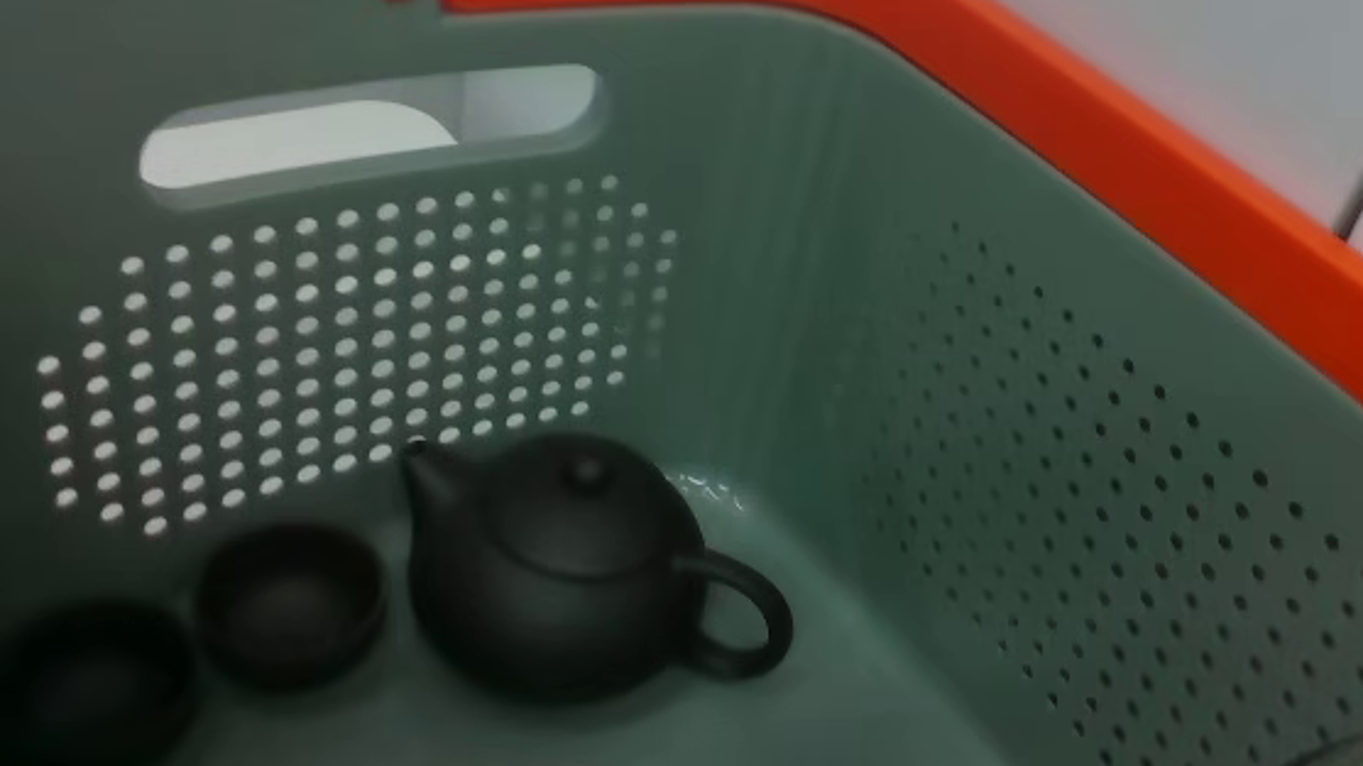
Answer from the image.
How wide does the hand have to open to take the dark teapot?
8.6 cm
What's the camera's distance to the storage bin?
36.6 cm
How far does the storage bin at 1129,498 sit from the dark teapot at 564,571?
14.3 cm
